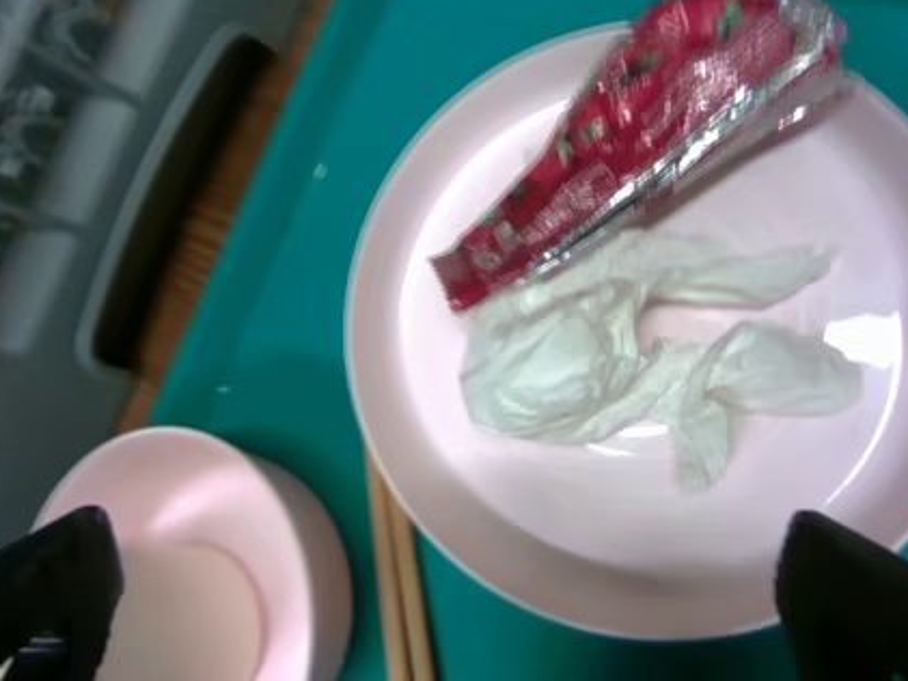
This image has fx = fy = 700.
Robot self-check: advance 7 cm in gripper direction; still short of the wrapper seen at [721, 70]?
Yes
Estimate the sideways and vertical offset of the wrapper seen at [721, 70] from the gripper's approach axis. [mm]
right by 76, up by 47
